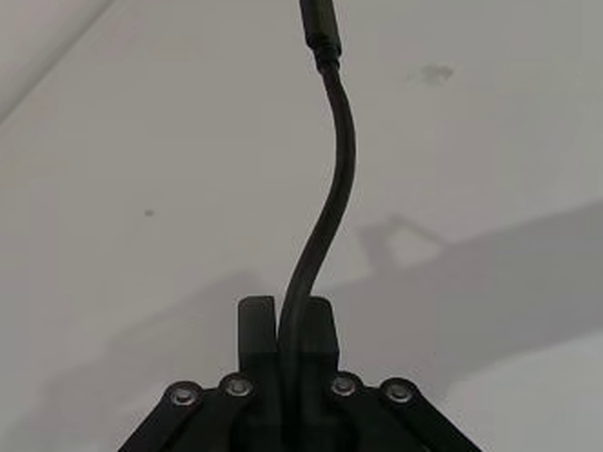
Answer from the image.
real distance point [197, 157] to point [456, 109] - 13.8 centimeters.
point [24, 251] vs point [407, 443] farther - Point [24, 251].
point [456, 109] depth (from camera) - 37.2 centimeters.
